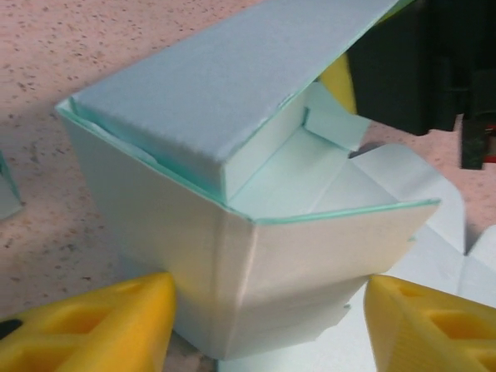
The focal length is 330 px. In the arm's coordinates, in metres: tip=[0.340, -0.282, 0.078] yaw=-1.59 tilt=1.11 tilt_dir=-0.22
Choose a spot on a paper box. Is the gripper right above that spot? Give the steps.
Paper box: at (250, 247)
Spot straight below the gripper: (270, 290)
Gap right in the image ≈ -0.016 m
Gap up in the image ≈ 0.000 m
Image right, in the arm's axes = (cos(yaw), sin(yaw)) = (cos(-1.59), sin(-1.59)) = (-0.019, -1.000)
Image up, in the arm's axes = (-sin(yaw), cos(yaw)) = (1.000, -0.019)
Move = gap right × image right + gap up × image up = -0.016 × (-0.019, -1.000) + 0.000 × (1.000, -0.019) = (0.000, 0.016) m
Target = tip + move = (0.340, -0.282) + (0.000, 0.016) = (0.340, -0.266) m
Distance to move = √(0.000² + 0.016²) = 0.016 m
Lined up (within 0.02 m)? 0.016 < 0.02, so yes
